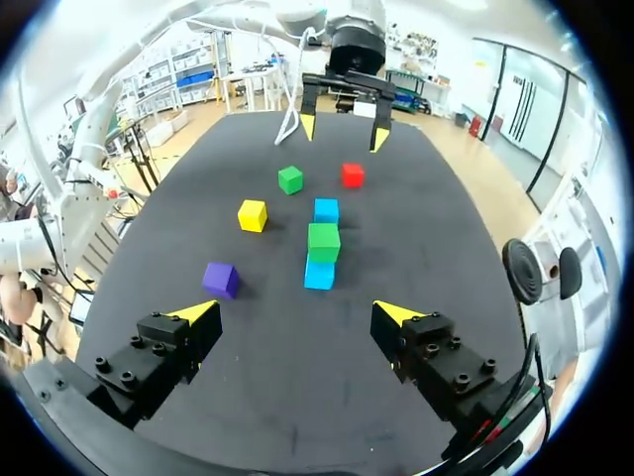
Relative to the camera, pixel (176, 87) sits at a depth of 3002 millimeters.
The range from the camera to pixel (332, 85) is 247 millimeters.
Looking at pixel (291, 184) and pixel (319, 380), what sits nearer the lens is pixel (319, 380).
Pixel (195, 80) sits 3047 millimeters from the camera.
